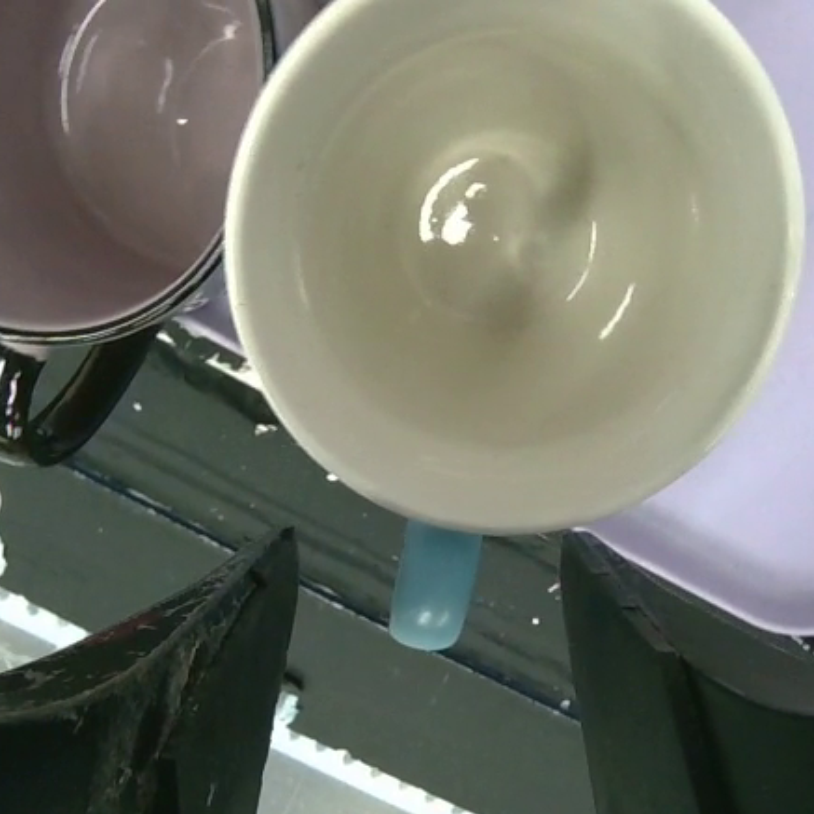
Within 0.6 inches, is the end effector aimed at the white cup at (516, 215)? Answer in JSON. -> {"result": false}
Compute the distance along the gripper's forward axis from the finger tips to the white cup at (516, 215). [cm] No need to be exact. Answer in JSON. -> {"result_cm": 8}
